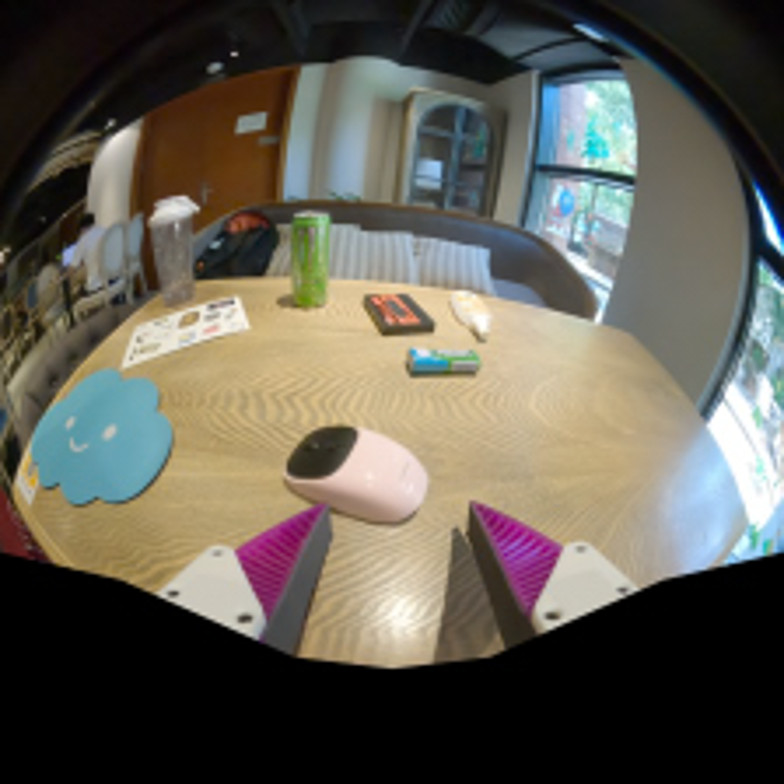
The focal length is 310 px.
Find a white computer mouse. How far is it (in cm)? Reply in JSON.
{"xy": [365, 474], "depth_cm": 20.1}
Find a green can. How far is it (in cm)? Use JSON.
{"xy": [309, 229], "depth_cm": 38.3}
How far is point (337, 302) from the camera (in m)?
0.490
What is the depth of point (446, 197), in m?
2.078
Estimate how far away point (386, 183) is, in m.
2.284
